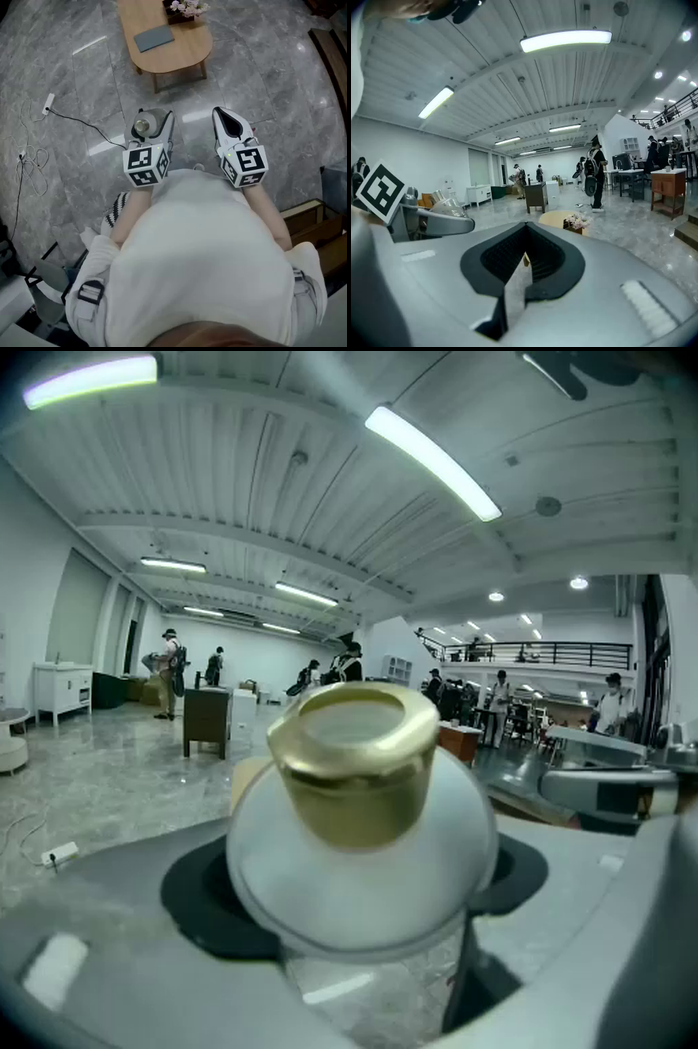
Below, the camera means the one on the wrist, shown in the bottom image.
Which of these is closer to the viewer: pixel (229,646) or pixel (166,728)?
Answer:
pixel (166,728)
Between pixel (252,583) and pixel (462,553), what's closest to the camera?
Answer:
pixel (462,553)
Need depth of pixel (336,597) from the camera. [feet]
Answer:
13 ft
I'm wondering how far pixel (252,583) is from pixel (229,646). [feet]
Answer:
7 ft
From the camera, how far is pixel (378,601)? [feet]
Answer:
12 ft
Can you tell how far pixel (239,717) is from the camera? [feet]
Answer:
11 ft
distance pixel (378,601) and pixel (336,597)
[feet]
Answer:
3 ft
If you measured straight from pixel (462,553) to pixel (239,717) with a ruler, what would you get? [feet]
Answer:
13 ft
